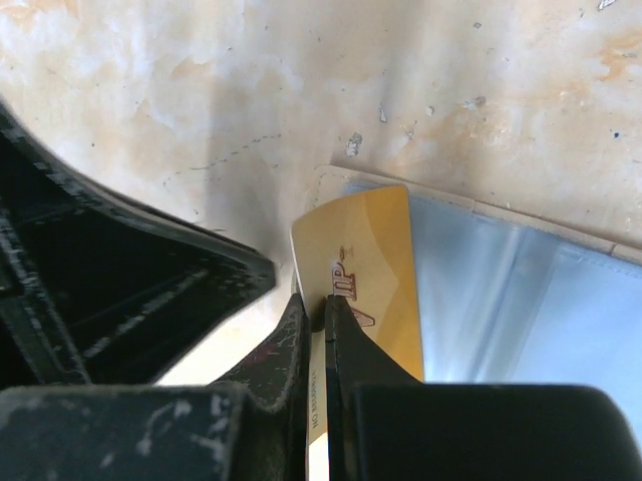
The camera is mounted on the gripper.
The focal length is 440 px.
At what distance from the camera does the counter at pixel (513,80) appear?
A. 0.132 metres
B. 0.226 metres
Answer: A
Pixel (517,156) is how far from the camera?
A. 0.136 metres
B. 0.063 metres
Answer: A
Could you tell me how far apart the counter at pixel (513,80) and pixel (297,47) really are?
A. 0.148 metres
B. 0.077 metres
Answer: B
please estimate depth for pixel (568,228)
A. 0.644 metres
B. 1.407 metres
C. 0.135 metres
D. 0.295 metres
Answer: C
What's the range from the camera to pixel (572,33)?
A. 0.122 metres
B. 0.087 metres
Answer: A
